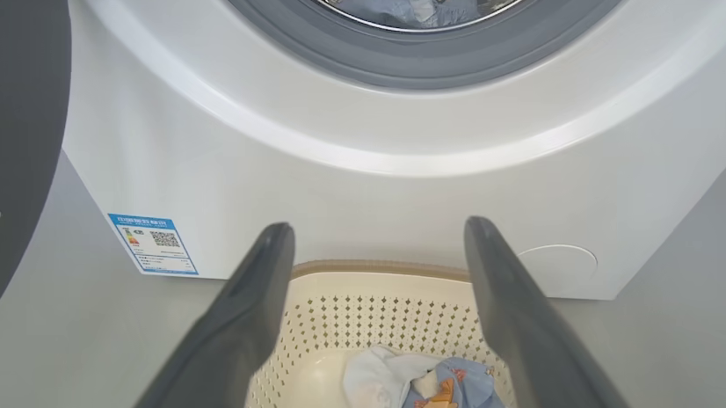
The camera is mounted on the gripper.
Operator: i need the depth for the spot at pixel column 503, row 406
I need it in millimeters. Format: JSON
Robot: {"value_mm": 406}
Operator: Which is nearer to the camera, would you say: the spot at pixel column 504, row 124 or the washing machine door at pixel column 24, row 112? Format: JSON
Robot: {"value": "washing machine door at pixel column 24, row 112"}
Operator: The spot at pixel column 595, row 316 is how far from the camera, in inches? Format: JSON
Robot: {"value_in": 20}
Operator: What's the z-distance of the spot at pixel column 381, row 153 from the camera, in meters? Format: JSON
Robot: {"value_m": 0.37}
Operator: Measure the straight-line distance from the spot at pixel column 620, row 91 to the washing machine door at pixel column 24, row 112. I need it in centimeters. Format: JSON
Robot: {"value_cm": 38}
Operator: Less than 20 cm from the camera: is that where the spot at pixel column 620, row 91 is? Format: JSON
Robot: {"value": false}
